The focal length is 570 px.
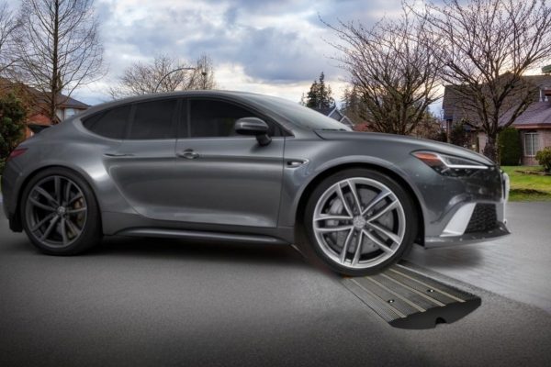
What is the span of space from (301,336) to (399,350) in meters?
0.56

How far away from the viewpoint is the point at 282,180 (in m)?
4.63

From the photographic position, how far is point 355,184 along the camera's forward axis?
459 centimetres

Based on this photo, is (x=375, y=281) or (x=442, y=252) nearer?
(x=375, y=281)

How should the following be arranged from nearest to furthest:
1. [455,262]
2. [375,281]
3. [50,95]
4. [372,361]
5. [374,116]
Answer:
[372,361]
[375,281]
[455,262]
[374,116]
[50,95]

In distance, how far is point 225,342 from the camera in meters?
3.08

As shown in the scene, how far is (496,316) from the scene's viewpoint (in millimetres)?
3572

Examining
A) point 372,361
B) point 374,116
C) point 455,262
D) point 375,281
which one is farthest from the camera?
point 374,116

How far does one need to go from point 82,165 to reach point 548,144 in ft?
109

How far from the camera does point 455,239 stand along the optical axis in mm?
4430

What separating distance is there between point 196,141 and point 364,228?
65.7 inches

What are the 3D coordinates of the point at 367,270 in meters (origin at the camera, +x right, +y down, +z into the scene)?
(0.74, 0.69, 4.51)

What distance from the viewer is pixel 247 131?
460 centimetres

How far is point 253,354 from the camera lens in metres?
2.89

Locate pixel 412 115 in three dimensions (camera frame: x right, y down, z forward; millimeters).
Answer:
(3645, -1817, 15008)

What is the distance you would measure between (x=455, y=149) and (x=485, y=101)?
10035 millimetres

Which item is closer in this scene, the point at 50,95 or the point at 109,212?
the point at 109,212

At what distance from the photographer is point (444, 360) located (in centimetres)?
279

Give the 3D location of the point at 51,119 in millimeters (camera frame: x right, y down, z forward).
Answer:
(-10898, -3111, 27547)

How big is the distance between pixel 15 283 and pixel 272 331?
2.40m

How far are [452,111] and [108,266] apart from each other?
3930 cm

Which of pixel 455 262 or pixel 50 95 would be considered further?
pixel 50 95

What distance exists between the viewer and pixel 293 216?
463cm
